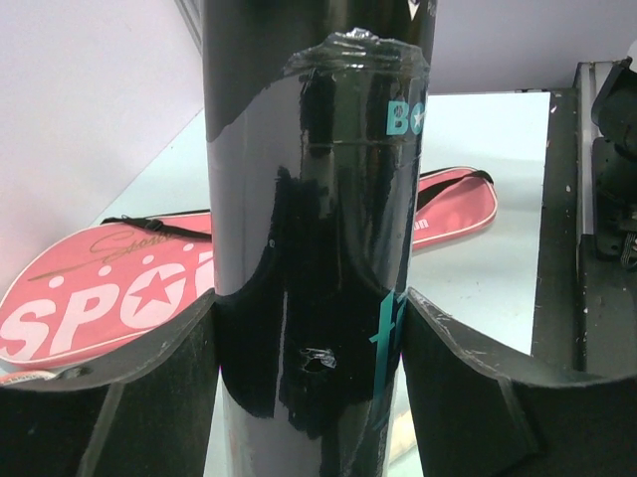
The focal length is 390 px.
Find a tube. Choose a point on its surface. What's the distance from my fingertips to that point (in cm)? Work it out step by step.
Where the fingertips would meet: pixel (317, 287), depth ≈ 14.9 cm
Tube: pixel (317, 83), depth ≈ 8.3 cm
Forward = object depth - fingertip depth = 8.3 - 14.9 = -6.6 cm
Right of the fingertips ≈ 0.1 cm
Down from the fingertips ≈ -5.1 cm
Straight-line distance = √(forward² + right² + down²) = √((-6.6)² + 0.1² + (-5.1)²) = 8.3 cm
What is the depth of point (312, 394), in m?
0.112
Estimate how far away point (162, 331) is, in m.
0.100
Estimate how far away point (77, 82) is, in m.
0.639
